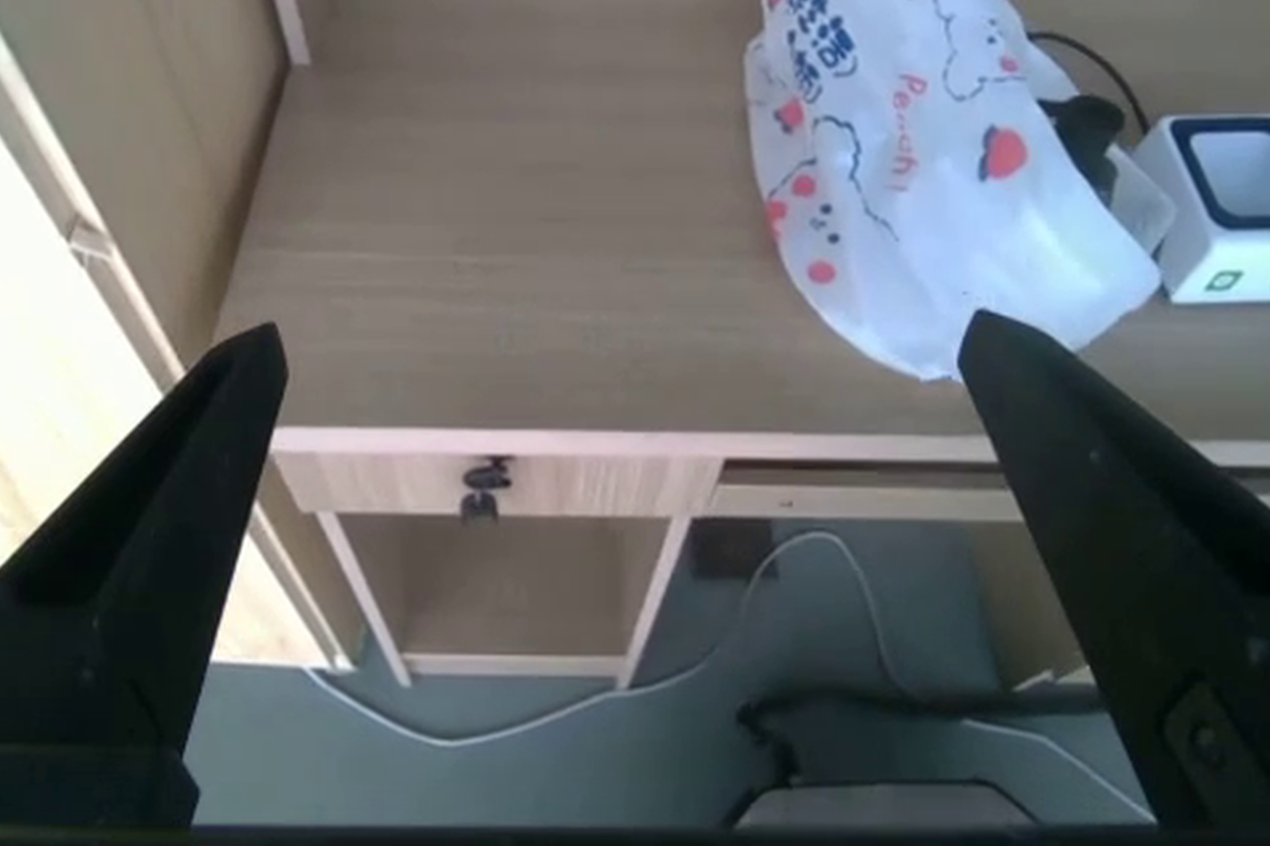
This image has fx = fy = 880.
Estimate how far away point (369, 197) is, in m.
0.593
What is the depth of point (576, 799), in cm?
103.9
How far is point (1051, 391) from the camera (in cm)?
10.5
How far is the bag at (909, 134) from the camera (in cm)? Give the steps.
Physical size ≈ 15.7 cm
Edge pixels: (768, 212), (1023, 72)
Apparent size = √((1023 − 768)² + (212 − 72)²) = 291 px
Depth = focal length × physical size ÷ apparent size = 880 × 15.7 ÷ 291 = 47.5 cm
